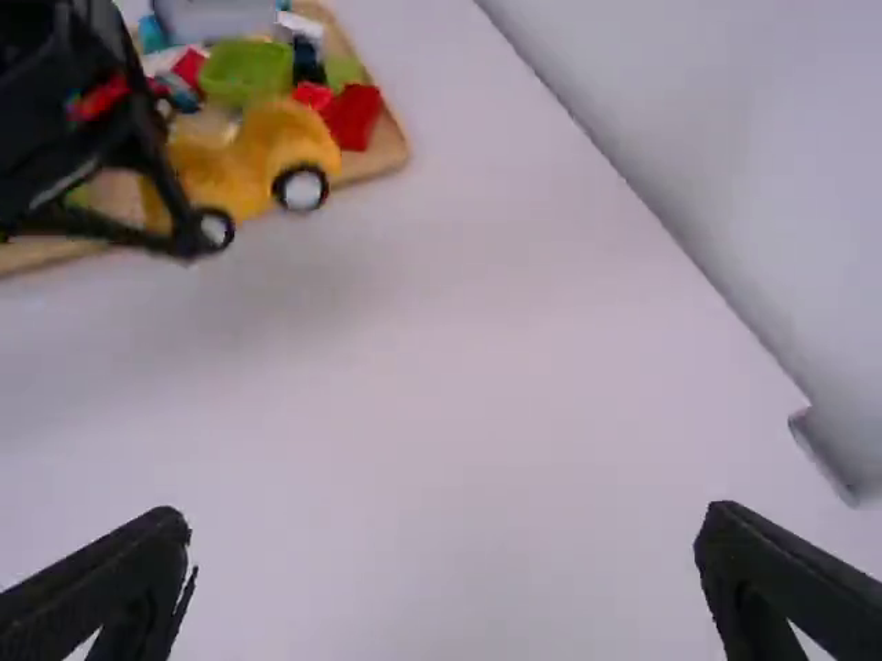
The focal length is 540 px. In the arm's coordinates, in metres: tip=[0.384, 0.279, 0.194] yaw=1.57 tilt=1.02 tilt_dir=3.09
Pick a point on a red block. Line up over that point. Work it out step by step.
Red block: pixel (354, 116)
Where the gripper would land: (415, 631)
Error right in the picture: about -0.062 m
Error up in the picture: about 0.388 m
Picture right, in the arm's axes = (cos(yaw), sin(yaw)) = (cos(1.57), sin(1.57)) = (0.001, 1.000)
Picture up, in the arm's axes = (-sin(yaw), cos(yaw)) = (-1.000, 0.001)
Move = error right * picture right + error up * picture up = -0.062 * (0.001, 1.000) + 0.388 * (-1.000, 0.001) = (-0.388, -0.062) m
Target = tip + move = (0.384, 0.279) + (-0.388, -0.062) = (-0.004, 0.217) m
Length of the move = sqrt((-0.388)^2 + (-0.062)^2) = 0.393 m
Already lined up (within 0.02 m)? 0.393 >= 0.02, so no
